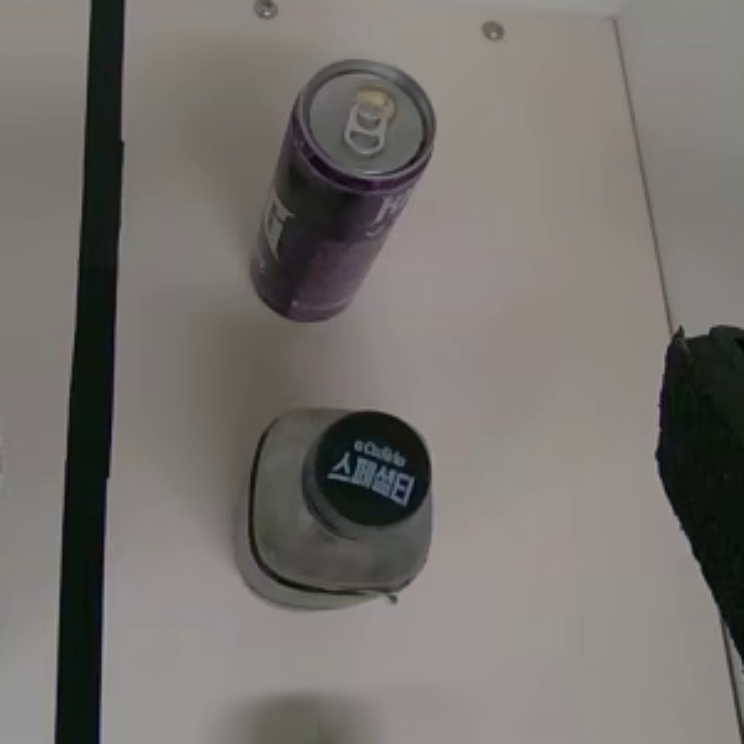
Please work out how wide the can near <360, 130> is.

Close to 5.3 centimetres.

